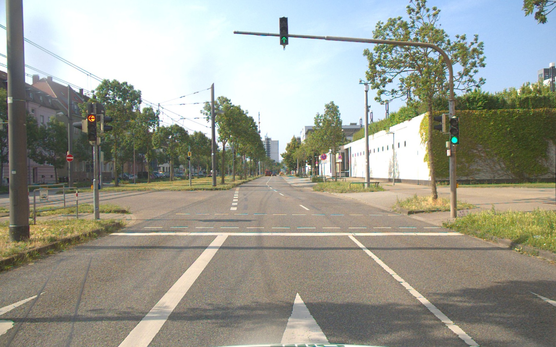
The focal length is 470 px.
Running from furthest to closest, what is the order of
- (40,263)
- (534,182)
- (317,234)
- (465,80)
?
(534,182), (465,80), (317,234), (40,263)

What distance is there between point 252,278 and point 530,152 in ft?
124

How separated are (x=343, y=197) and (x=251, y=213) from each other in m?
13.1

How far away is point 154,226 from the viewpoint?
43.4 ft

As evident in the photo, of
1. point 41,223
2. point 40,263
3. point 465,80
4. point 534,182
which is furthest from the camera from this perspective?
point 534,182

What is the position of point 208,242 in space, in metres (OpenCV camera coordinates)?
(-1.59, 1.48, 10.11)

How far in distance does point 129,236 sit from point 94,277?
4508mm

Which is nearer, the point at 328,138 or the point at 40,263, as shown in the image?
the point at 40,263

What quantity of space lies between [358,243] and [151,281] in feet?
16.1

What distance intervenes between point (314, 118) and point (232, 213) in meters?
33.3

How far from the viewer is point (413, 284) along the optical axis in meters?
6.48

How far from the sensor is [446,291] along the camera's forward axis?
19.9 ft

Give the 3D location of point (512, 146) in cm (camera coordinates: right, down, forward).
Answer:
(1886, -192, 3834)

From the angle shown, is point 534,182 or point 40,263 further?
point 534,182

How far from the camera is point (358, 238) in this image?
36.0ft

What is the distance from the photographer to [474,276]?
685 cm

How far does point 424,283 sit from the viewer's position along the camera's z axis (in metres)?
6.62

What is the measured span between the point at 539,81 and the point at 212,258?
63.9 m

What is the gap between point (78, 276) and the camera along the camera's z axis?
6.91m

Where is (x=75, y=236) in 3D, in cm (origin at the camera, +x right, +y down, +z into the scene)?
(-439, 134, 993)

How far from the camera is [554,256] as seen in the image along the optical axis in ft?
26.5

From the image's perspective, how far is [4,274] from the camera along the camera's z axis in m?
7.00

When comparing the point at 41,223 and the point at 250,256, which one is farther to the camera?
the point at 41,223
